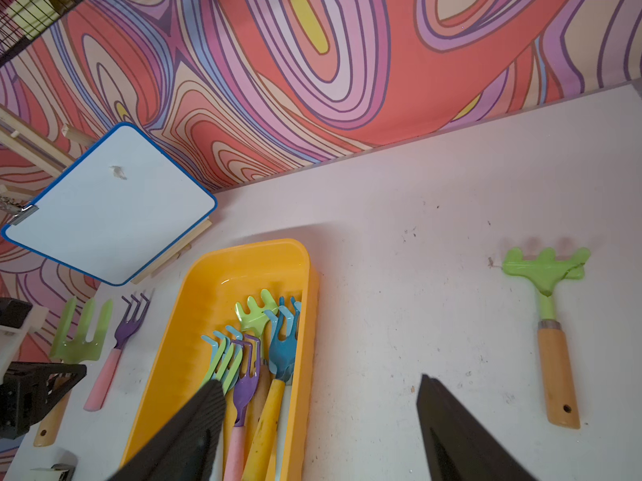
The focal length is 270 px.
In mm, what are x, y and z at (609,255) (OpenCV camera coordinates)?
(325, 16, 299)

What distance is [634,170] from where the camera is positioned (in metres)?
0.329

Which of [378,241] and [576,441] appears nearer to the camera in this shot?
[576,441]

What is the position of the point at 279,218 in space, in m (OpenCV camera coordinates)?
(-0.086, -0.042, 0.554)

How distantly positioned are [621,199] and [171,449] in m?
0.483

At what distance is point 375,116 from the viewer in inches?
19.72

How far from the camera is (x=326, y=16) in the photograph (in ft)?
1.296

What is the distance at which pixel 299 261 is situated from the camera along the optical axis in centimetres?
44.2

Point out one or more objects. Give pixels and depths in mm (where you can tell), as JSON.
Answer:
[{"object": "purple rake", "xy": [129, 323], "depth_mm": 585}, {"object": "light green hand rake", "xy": [81, 338]}]

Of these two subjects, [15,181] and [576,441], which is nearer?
[576,441]

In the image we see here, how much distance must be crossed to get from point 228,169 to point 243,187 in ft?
0.204

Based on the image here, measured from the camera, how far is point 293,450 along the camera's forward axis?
292 millimetres

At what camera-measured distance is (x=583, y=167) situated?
35.6 centimetres

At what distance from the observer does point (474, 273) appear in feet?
1.141

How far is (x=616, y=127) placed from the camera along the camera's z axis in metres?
0.364

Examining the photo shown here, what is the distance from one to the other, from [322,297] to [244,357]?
149 millimetres

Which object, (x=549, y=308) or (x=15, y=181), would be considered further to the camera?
(x=15, y=181)

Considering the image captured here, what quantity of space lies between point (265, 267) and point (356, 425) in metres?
0.269
